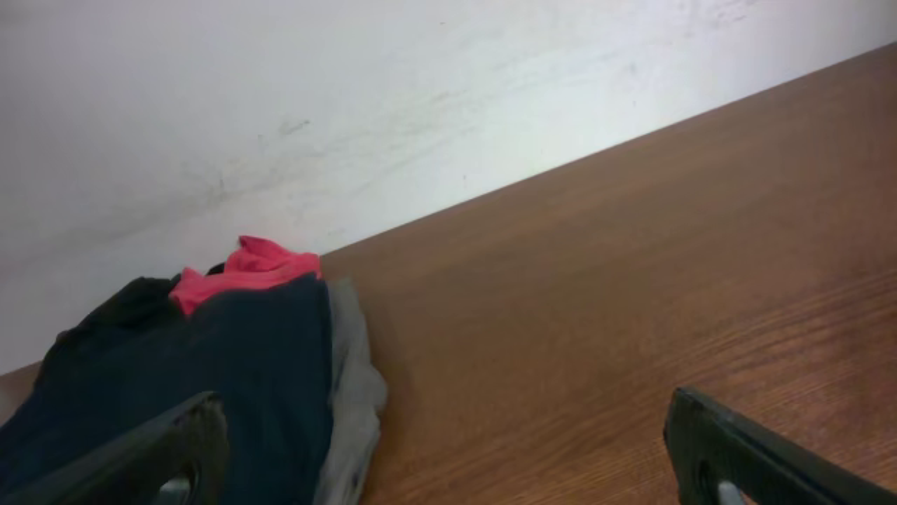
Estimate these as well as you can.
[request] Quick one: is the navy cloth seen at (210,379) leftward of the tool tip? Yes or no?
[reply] yes
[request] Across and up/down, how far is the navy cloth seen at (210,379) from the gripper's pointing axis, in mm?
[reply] It's 186 millimeters to the left and 171 millimeters down.
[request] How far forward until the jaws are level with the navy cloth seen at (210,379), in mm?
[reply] 203 millimeters or so.
